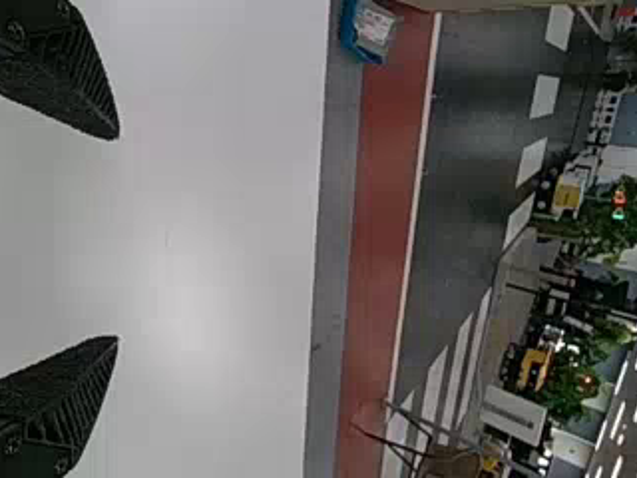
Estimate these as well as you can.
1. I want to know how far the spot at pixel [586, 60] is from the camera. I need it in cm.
about 906.4 centimetres
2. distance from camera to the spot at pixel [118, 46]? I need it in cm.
about 26.6 centimetres
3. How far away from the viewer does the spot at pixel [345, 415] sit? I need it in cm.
about 293.7 centimetres
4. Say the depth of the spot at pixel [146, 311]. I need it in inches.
about 13.2 inches
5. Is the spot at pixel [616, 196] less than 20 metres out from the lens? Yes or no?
yes
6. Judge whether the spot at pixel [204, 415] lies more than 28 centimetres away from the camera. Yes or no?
yes
